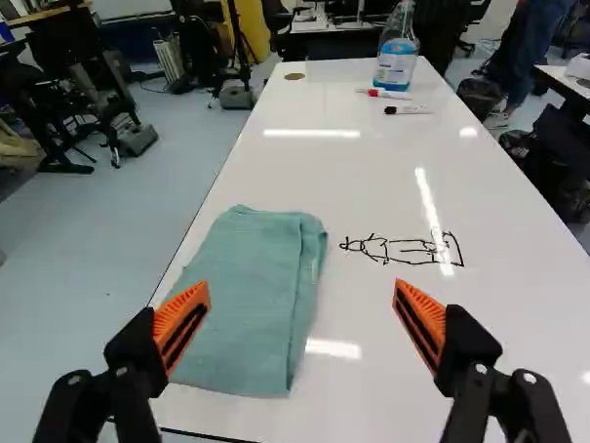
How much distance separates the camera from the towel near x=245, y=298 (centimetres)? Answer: Roughly 25.8 centimetres from the viewpoint.
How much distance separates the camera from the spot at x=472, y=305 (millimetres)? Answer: It's about 251 millimetres away.
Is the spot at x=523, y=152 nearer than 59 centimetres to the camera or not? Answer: no
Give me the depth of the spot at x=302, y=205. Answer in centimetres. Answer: Approximately 39.0 centimetres.
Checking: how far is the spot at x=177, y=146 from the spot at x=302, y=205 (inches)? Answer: Straight line: 87.3 inches.
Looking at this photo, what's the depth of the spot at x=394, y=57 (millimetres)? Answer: 642 millimetres, roughly.
